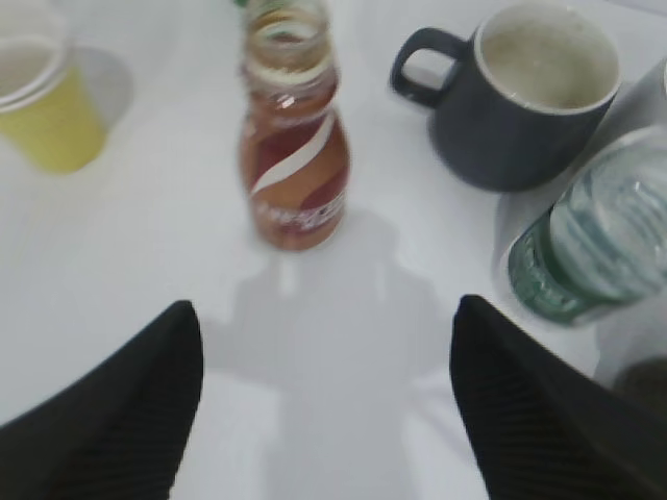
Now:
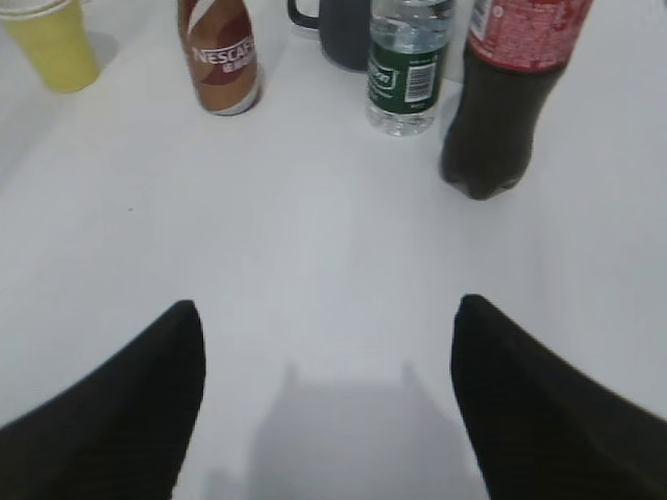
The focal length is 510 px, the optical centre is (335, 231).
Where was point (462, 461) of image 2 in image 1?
out of view
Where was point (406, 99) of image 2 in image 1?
out of view
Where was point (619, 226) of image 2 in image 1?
out of view
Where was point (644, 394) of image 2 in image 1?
out of view
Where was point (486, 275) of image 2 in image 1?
out of view
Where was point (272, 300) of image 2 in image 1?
out of view
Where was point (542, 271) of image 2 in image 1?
out of view
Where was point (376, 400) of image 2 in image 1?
out of view
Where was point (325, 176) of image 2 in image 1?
hidden
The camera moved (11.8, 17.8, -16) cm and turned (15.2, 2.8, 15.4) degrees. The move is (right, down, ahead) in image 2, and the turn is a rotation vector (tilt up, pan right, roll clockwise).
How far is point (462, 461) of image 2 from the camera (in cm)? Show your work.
Same point in image 1: out of view, so can't triangulate
Depth ~ 25.3 cm
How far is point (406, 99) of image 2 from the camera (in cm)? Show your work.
Same point in image 1: out of view, so can't triangulate
Depth ~ 37.6 cm
